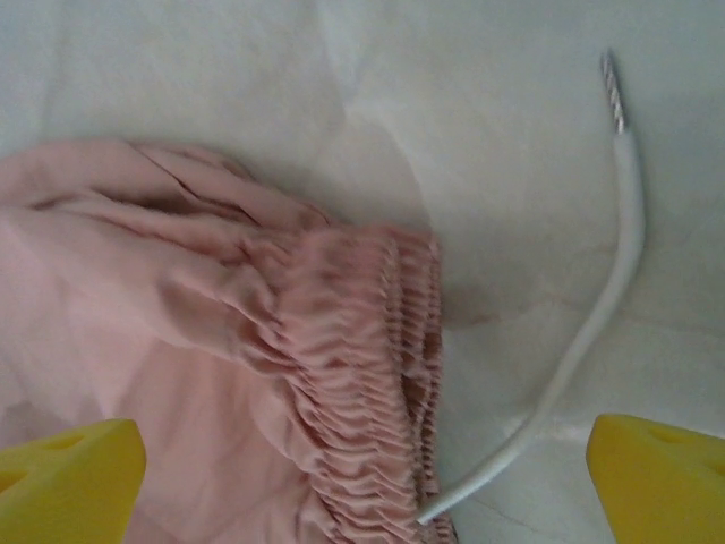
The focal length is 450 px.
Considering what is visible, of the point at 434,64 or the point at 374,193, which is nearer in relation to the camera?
the point at 434,64

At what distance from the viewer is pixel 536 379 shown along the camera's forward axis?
139 mm

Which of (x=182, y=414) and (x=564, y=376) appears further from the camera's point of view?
(x=182, y=414)

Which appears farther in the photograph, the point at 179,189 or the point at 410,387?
the point at 179,189

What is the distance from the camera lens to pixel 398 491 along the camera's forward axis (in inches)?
5.09

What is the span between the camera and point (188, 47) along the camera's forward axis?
0.184 metres

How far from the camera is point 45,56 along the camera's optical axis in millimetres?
243

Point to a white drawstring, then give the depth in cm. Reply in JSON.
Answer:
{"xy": [591, 322], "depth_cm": 12.6}

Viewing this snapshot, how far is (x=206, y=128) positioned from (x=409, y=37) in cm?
9.8

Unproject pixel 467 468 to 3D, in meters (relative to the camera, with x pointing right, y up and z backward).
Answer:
(0.040, -0.070, -0.160)

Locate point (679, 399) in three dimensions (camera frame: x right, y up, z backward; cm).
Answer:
(8.7, -3.4, -11.9)

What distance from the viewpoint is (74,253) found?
0.531 ft

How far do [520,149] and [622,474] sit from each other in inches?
3.34

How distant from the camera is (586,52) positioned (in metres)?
0.112

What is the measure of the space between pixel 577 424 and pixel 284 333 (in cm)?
9.3

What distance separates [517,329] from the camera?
0.454 ft

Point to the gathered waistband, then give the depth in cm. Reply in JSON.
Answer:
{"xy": [363, 375], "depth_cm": 11.9}

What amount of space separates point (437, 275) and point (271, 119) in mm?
90

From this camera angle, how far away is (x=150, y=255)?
0.479 feet
